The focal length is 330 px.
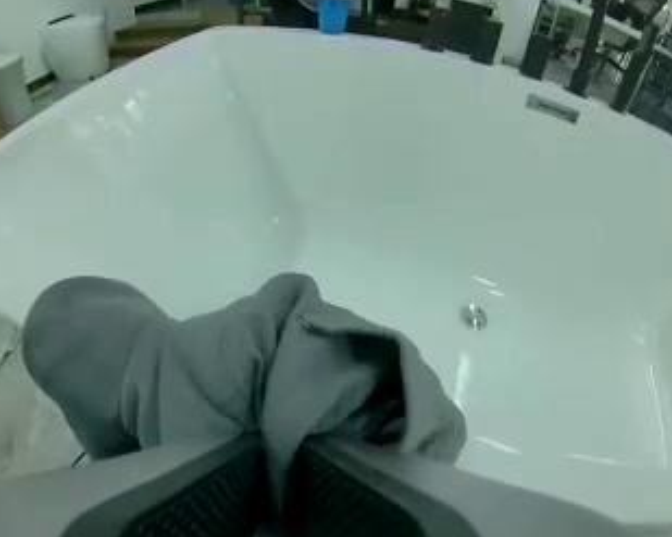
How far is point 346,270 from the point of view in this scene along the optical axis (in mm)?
799

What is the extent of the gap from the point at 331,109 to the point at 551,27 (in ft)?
8.303

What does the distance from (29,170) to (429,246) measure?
2.574ft

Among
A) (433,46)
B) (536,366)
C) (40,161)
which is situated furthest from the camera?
(536,366)

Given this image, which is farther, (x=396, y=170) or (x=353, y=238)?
(x=353, y=238)

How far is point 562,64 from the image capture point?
7.652ft

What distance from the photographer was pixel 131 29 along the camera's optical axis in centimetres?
237.6

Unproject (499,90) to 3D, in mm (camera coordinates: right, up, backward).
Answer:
(316, 332, -558)

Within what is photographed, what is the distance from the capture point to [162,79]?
1.570 feet

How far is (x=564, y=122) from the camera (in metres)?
0.558

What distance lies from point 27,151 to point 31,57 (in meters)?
2.909

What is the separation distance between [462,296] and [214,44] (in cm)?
80.7

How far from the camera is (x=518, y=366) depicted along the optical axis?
68.3 centimetres

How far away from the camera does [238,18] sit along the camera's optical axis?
6.697ft

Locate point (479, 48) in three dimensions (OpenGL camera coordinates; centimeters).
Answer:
(28.0, 40.6, -53.7)

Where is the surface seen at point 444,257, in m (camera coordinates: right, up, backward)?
(0.266, 0.026, -0.797)

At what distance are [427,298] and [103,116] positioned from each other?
0.742 metres

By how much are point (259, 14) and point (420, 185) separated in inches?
95.61

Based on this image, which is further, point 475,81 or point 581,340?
point 581,340

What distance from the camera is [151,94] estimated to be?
1.503 ft

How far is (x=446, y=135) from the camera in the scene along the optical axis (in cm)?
63.2

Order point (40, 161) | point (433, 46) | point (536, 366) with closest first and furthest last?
1. point (40, 161)
2. point (433, 46)
3. point (536, 366)
